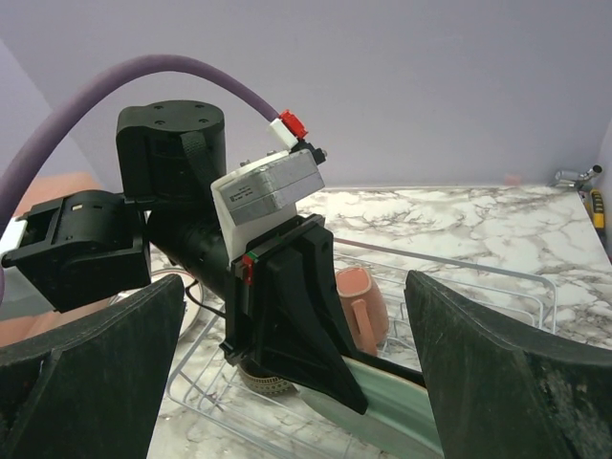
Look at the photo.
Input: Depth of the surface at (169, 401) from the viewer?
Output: 22.2 inches.
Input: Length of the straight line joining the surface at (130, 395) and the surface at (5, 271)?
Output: 7.8 inches.
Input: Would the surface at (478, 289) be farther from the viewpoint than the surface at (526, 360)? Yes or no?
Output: Yes.
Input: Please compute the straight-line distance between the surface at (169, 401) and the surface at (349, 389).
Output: 16.8 inches.
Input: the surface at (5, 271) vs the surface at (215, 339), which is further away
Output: The surface at (215, 339).
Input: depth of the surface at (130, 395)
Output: 4.0 inches.
